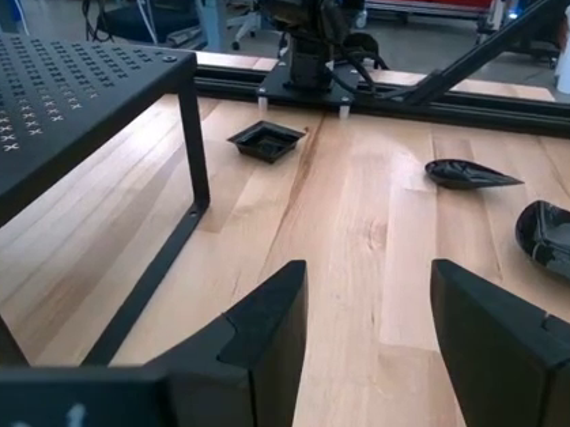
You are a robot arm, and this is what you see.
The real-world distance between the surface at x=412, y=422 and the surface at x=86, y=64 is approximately twelve inches.
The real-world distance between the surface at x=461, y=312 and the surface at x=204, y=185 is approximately thirteen inches.
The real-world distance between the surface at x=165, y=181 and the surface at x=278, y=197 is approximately four inches.
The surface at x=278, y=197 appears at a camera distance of sixteen inches.
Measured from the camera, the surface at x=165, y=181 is seventeen inches away.
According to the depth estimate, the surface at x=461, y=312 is three inches from the camera.
